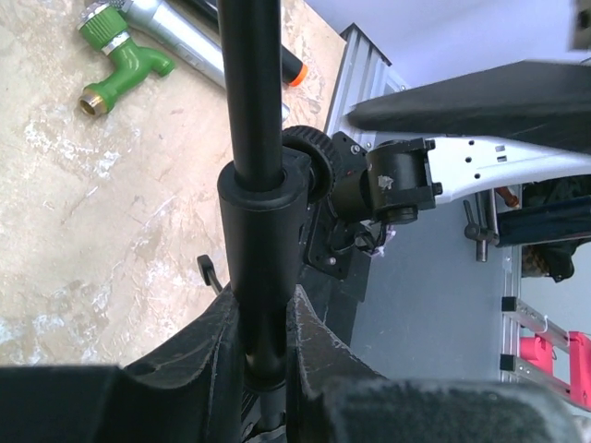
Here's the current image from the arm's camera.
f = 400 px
Q1. What's the distance from my viewpoint to the surface at [484, 67]?
1: 646mm
2: 933mm
3: 1347mm
4: 1944mm
A1. 1

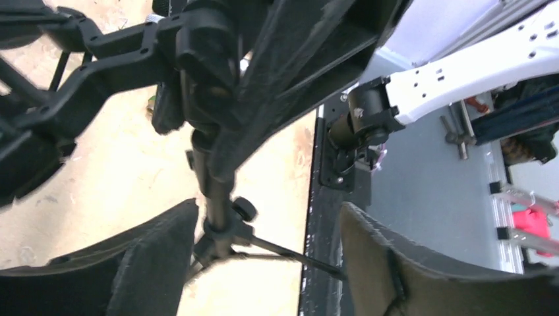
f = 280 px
Q2. What's the distance from my viewpoint to the surface at [234, 162]?
1: 65mm
2: 105mm
A2. 2

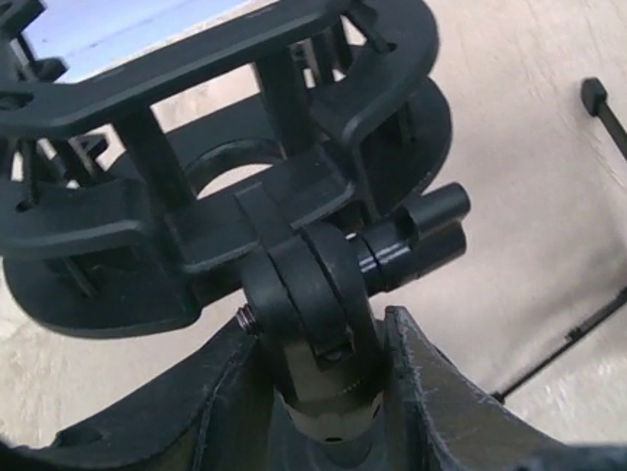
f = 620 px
Q3. What's the distance from my viewpoint to the surface at [209, 448]?
1: 168mm
2: 82mm
A3. 2

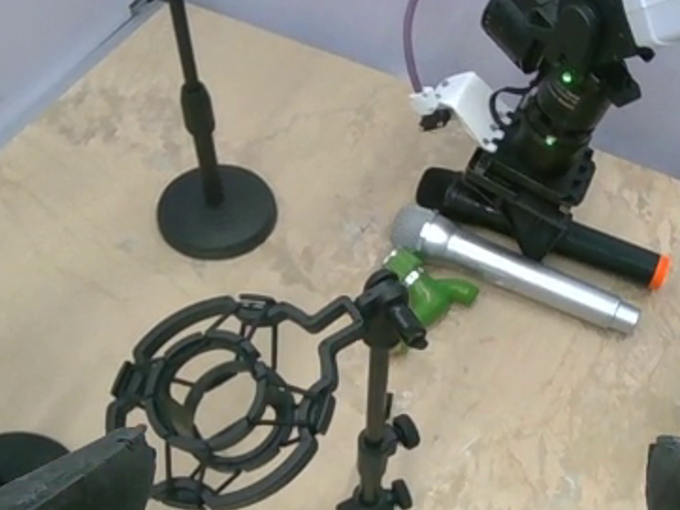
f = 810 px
Q4. What's the distance from my viewpoint to the surface at [581, 213]?
1: 793mm
2: 1449mm
A4. 1

